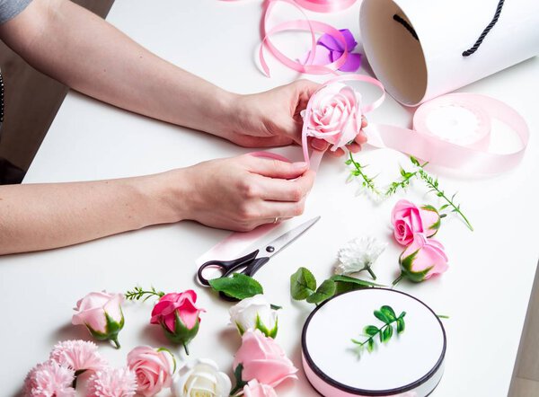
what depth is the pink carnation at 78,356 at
1.019 m
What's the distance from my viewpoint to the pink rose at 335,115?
1.174 m
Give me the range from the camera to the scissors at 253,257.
1.128 m
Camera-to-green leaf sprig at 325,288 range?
1.072 m
